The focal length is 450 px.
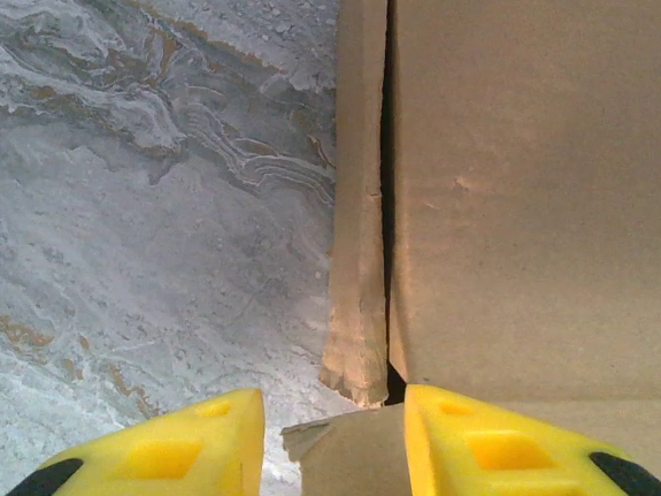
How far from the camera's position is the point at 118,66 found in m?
0.173

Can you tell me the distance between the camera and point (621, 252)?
18.3cm

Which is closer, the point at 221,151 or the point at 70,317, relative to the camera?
the point at 70,317

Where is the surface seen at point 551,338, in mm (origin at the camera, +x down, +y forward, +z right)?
(34, 170, 83)

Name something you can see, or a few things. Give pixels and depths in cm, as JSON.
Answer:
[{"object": "main panel", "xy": [538, 172], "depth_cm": 17.8}]

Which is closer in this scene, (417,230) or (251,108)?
(417,230)

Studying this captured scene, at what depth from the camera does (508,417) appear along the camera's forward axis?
7.4 cm

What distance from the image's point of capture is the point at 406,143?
163mm

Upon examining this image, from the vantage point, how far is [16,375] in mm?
151

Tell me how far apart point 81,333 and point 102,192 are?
5.1 centimetres

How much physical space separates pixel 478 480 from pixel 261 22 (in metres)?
0.189

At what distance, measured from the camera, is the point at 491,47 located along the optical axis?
0.587 ft

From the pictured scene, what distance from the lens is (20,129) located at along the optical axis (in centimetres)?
16.1

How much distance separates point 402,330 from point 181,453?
0.325 ft

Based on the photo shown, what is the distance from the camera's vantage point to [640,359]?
180 millimetres

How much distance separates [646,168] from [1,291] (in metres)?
0.257

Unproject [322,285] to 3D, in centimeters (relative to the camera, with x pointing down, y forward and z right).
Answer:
(1.5, 18.3, -0.3)

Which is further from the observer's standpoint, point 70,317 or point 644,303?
point 644,303
